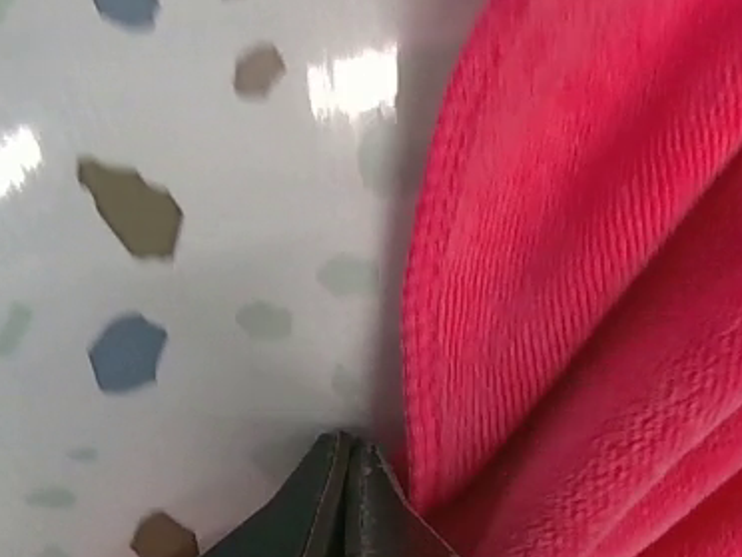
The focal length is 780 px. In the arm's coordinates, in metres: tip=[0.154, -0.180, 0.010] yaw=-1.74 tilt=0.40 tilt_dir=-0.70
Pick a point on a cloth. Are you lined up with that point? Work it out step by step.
Cloth: pixel (709, 306)
Where the gripper would land: (346, 442)
Gap right in the image ≈ 0.055 m
Gap up in the image ≈ 0.036 m
Image right, in the arm's axes = (cos(yaw), sin(yaw)) = (cos(-1.74), sin(-1.74)) = (-0.168, -0.986)
Image up, in the arm's axes = (-sin(yaw), cos(yaw)) = (0.986, -0.168)
Move = gap right × image right + gap up × image up = 0.055 × (-0.168, -0.986) + 0.036 × (0.986, -0.168) = (0.026, -0.060) m
New position = tip + move = (0.154, -0.180) + (0.026, -0.060) = (0.180, -0.240) m
Distance to move = √(0.026² + (-0.060)²) = 0.065 m
Lined up (within 0.02 m)? 0.065 ≥ 0.02, so no
